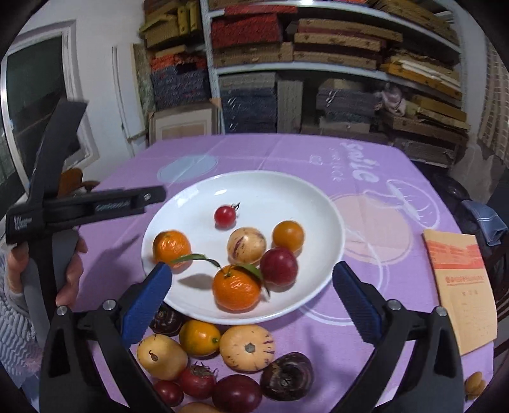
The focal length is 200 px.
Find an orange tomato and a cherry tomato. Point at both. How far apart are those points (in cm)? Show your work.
Orange tomato: at (288, 236), depth ≈ 21.1 cm
Cherry tomato: at (225, 215), depth ≈ 26.5 cm
Gap across the image ≈ 7.9 cm
Depth gap = 26.5 - 21.1 = 5.4 cm
Distance = √(gap across the image² + depth gap²) = √(7.9² + 5.4²) = 9.6 cm
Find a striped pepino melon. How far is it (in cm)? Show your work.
Position in the image: (247, 245)
Edges: (226, 245), (266, 245)
Size in the image = 266 - 226 = 40 px
Actual size ≈ 4.4 cm
Depth = focal length × actual size / size in the image = 200 × 4.4 / 40 = 22.0 cm
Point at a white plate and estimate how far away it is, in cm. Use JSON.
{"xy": [318, 203], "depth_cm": 26.7}
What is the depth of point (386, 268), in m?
0.199
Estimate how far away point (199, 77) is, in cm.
118.5
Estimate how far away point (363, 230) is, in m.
0.257
